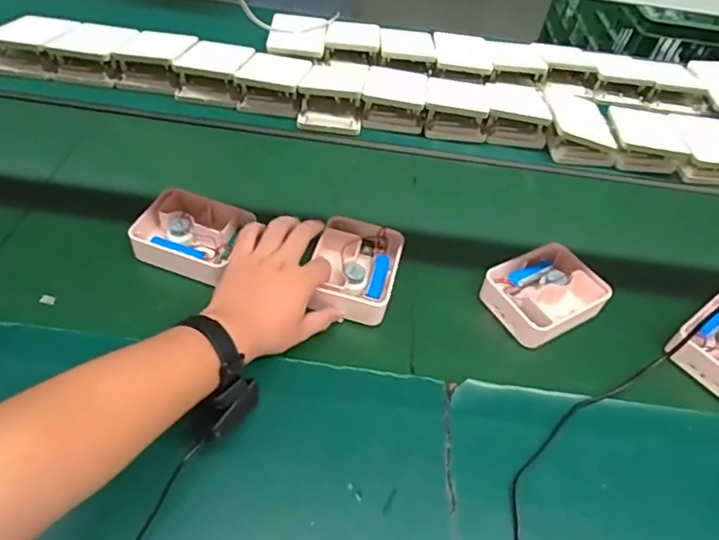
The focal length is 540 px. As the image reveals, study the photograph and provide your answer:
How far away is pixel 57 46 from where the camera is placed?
2.774ft

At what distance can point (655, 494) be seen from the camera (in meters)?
0.527

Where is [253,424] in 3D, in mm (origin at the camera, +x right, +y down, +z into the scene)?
(-100, 147, 514)

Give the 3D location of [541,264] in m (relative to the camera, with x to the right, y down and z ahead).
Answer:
(0.226, -0.007, 0.677)

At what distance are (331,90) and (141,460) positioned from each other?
23.28 inches

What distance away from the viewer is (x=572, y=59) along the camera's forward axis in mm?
1025

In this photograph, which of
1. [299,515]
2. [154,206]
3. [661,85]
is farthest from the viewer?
[661,85]

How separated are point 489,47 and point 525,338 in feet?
2.128

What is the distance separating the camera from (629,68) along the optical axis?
1.026 meters

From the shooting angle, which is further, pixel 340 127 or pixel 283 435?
pixel 340 127

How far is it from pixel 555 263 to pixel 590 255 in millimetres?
120

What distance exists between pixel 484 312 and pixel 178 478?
1.256 feet

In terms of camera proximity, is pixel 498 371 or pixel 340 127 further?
pixel 340 127

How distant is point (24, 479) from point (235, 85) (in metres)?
0.675

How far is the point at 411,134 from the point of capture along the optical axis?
87.4cm

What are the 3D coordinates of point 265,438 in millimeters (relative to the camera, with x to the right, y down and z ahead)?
(-89, 159, 511)

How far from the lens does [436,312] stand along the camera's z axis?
2.142 ft

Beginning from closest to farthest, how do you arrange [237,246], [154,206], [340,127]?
[237,246] < [154,206] < [340,127]

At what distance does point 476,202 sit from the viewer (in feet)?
2.698

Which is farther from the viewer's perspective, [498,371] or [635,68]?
[635,68]

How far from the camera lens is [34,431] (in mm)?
331

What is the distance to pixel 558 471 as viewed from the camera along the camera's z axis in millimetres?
526

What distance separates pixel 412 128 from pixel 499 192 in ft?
0.577
